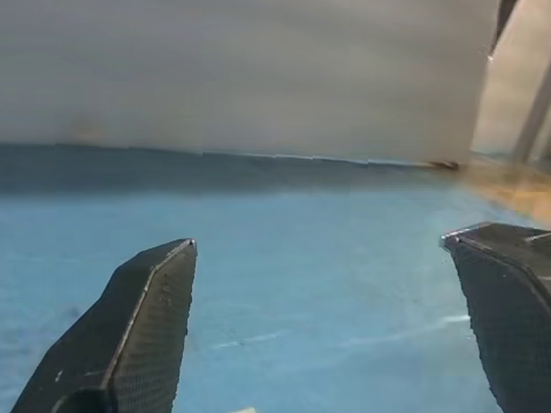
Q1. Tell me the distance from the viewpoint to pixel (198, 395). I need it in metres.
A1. It's roughly 0.21 metres from the lens.

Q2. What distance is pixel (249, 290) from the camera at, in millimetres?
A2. Maybe 312 millimetres.

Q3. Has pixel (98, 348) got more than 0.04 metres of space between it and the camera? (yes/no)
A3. Yes.

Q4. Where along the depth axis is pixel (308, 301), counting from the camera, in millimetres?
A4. Depth: 313 millimetres.

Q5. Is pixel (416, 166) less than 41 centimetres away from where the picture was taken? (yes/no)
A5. No.

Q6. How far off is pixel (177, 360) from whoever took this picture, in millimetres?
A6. The camera is 88 millimetres from pixel (177, 360).

